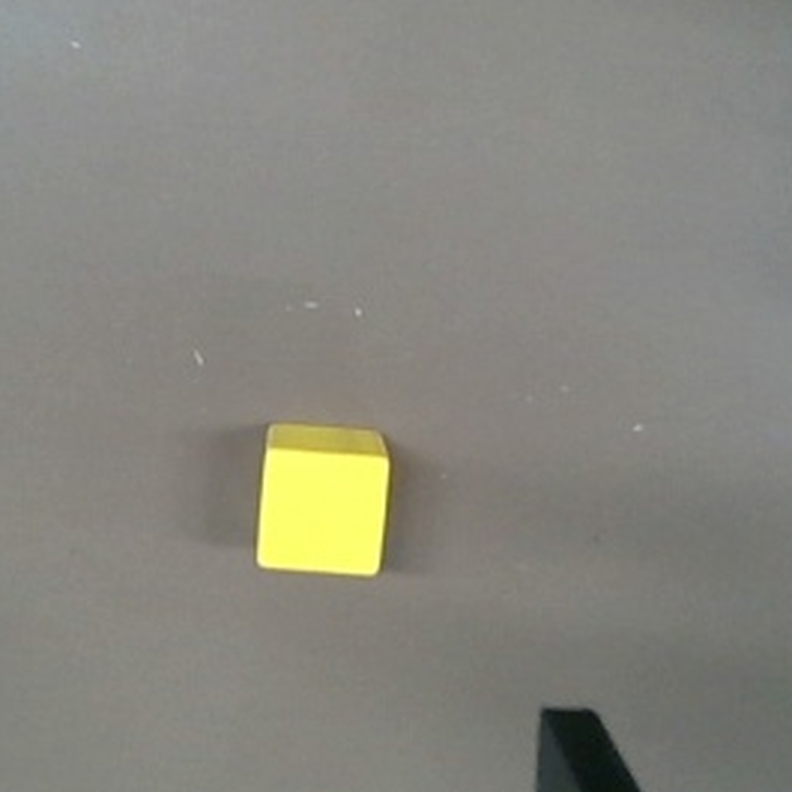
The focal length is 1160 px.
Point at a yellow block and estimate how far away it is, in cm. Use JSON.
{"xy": [324, 503], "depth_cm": 46.2}
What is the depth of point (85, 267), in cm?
50.2
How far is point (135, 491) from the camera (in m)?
0.514
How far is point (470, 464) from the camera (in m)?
0.505
